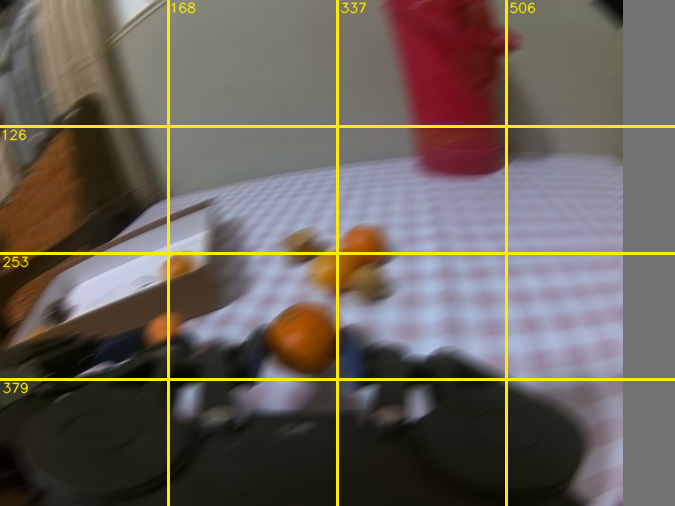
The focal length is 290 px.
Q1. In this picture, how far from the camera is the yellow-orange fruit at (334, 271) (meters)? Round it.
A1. 0.22 metres

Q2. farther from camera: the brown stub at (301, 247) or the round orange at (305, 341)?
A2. The brown stub

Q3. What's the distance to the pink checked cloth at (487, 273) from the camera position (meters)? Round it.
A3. 0.20 metres

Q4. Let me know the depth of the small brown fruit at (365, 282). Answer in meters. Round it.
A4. 0.20 metres

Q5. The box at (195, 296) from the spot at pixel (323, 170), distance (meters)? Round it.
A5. 0.39 metres

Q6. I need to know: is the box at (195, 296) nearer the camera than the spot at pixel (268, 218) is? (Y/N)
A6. Y

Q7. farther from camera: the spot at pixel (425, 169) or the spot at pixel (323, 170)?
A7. The spot at pixel (323, 170)

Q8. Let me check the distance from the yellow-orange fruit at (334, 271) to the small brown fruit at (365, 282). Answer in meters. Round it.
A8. 0.03 metres

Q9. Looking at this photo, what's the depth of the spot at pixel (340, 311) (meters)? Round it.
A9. 0.22 metres

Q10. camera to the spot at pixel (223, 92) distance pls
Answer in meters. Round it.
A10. 0.55 metres

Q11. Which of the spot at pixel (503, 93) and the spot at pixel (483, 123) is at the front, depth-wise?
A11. The spot at pixel (483, 123)

